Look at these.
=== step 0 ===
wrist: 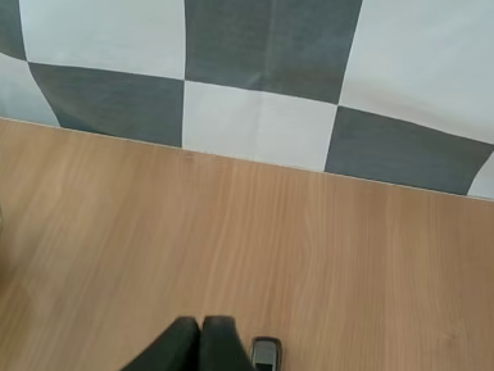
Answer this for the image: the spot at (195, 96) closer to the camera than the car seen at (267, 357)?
Nope
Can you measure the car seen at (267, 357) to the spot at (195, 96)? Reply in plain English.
Straight-line distance, the car seen at (267, 357) to the spot at (195, 96): 10 inches.
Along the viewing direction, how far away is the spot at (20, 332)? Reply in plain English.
The camera depth at the spot at (20, 332) is 16 inches.
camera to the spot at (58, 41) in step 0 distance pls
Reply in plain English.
Relative to the camera, the spot at (58, 41) in step 0 sits at a depth of 19 inches.
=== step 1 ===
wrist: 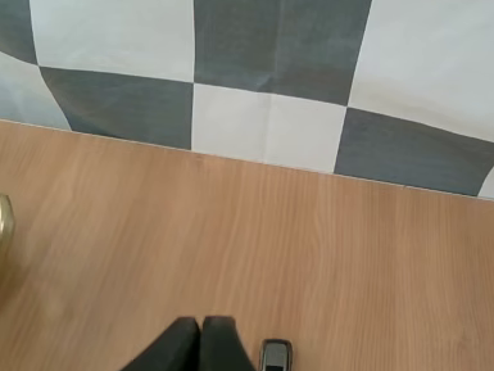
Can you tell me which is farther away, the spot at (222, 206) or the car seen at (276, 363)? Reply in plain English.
Of the spot at (222, 206) and the car seen at (276, 363), the one with the larger depth is the spot at (222, 206).
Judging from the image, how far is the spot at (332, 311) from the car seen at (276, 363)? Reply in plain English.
Straight-line distance, the spot at (332, 311) to the car seen at (276, 363): 3 inches.
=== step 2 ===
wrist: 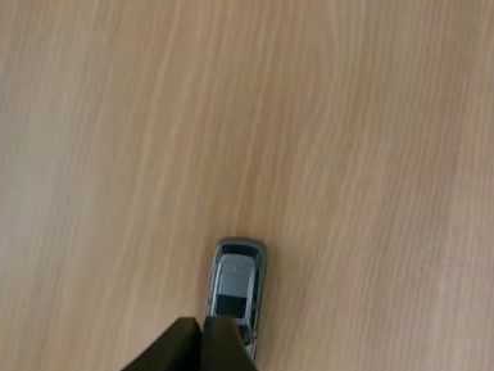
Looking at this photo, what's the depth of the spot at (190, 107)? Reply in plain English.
The camera is separated from the spot at (190, 107) by 10 inches.
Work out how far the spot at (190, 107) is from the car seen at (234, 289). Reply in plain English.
The 3D distance between the spot at (190, 107) and the car seen at (234, 289) comes to 4 inches.
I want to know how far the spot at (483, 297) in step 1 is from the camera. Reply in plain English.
The distance between the lens and the spot at (483, 297) in step 1 is 18 inches.
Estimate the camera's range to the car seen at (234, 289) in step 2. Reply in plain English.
Looking through the camera, the car seen at (234, 289) in step 2 is about 9 inches away.
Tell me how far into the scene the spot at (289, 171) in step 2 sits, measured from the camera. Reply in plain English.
The estimated depth of the spot at (289, 171) in step 2 from the camera is 10 inches.
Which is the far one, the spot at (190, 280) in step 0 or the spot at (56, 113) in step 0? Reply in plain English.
Of the spot at (190, 280) in step 0 and the spot at (56, 113) in step 0, the camera is farther from the spot at (56, 113) in step 0.
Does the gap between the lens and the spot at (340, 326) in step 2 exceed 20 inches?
Nope
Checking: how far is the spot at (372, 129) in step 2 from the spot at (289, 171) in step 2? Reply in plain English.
The Euclidean distance from the spot at (372, 129) in step 2 to the spot at (289, 171) in step 2 measures 2 inches.
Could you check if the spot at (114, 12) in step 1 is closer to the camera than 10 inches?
Nope
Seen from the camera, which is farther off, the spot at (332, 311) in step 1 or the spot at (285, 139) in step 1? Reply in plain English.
Between the spot at (332, 311) in step 1 and the spot at (285, 139) in step 1, the greater distance from the camera belongs to the spot at (285, 139) in step 1.
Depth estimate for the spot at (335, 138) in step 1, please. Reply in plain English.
The estimated depth of the spot at (335, 138) in step 1 from the camera is 20 inches.
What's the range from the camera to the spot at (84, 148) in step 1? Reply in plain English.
The range from the camera to the spot at (84, 148) in step 1 is 21 inches.
